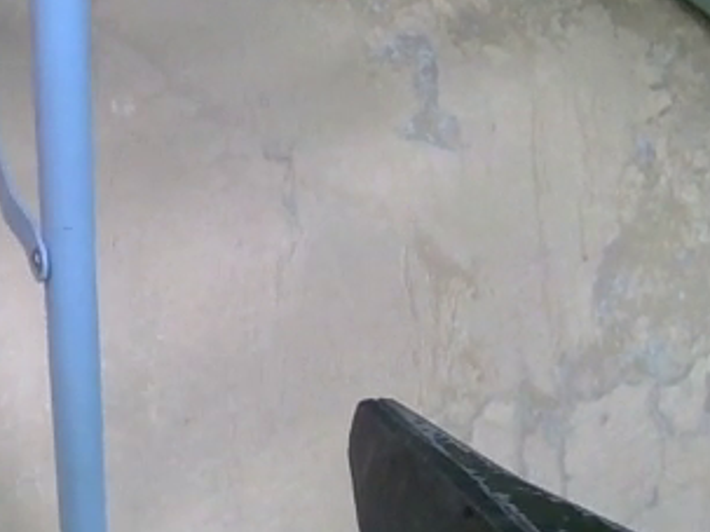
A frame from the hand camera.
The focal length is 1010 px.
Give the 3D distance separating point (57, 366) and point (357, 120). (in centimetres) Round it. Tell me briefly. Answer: About 22cm apart.
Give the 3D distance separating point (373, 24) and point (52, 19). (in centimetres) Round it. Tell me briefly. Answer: About 26cm apart.
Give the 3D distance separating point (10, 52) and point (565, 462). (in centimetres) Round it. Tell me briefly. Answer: About 27cm apart.
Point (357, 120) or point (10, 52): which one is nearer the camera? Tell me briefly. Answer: Point (10, 52) is the nearer one.
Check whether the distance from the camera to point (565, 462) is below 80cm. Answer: yes
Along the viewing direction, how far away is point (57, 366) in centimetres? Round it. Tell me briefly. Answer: 24cm or so.
